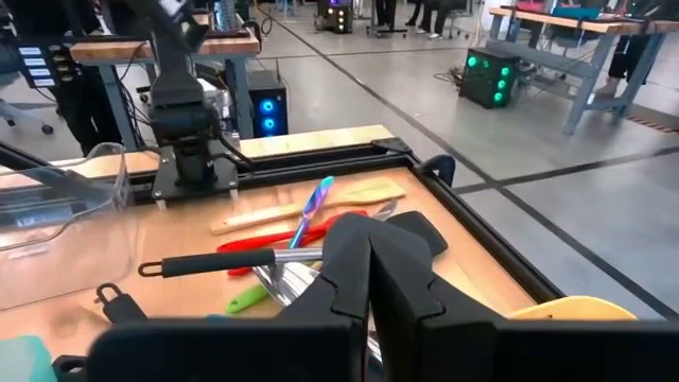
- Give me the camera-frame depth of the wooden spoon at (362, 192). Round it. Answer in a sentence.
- The range from the camera to the wooden spoon at (362, 192) is 22 inches.
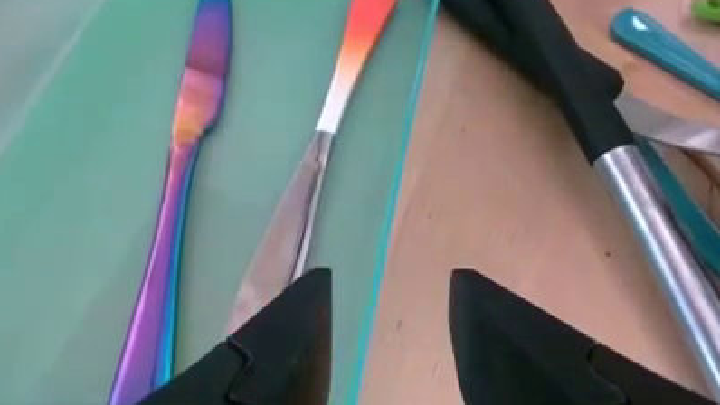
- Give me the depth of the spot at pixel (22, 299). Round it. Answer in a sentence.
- The range from the camera to the spot at pixel (22, 299) is 8 inches.
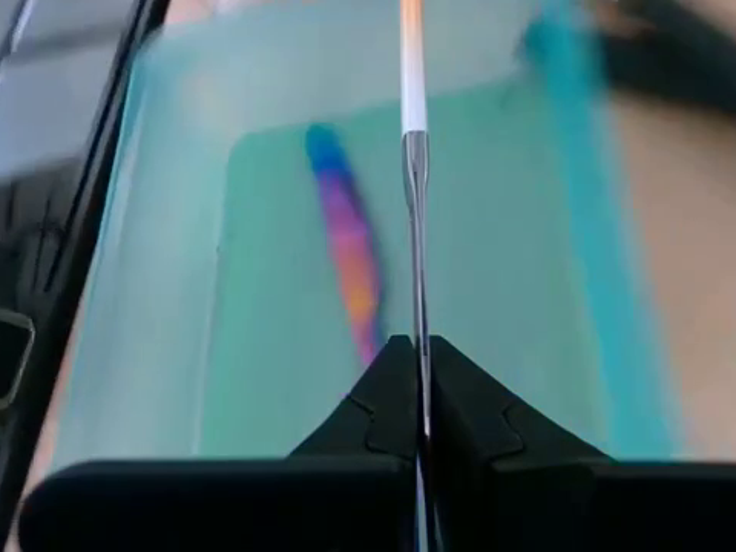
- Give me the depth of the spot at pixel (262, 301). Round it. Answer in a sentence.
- The range from the camera to the spot at pixel (262, 301) is 10 inches.
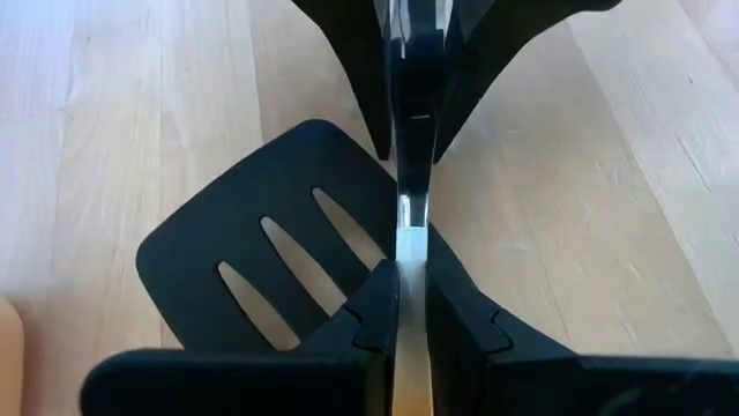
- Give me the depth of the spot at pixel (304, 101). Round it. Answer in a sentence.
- The range from the camera to the spot at pixel (304, 101) is 6 inches.
